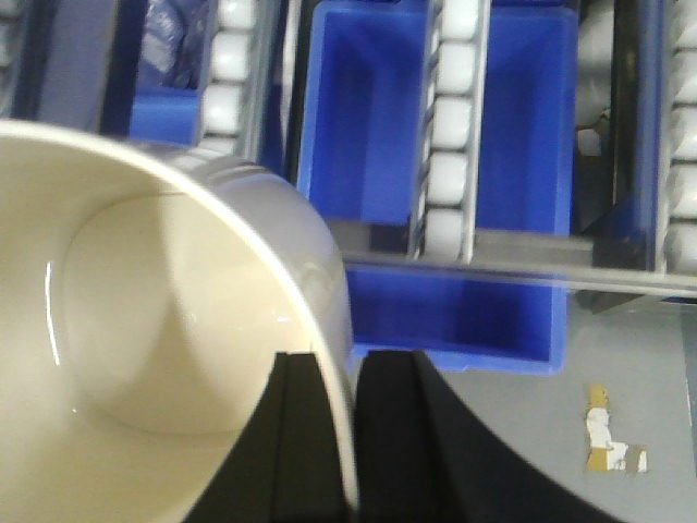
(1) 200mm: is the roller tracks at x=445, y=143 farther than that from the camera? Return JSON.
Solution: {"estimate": true}
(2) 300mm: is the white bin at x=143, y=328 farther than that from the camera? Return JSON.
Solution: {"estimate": false}
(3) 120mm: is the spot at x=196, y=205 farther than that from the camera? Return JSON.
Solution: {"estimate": true}
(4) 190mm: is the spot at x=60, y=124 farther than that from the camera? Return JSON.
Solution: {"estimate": true}
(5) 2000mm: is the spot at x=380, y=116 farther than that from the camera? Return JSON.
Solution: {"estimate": false}
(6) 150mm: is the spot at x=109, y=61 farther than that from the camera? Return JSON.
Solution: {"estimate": true}
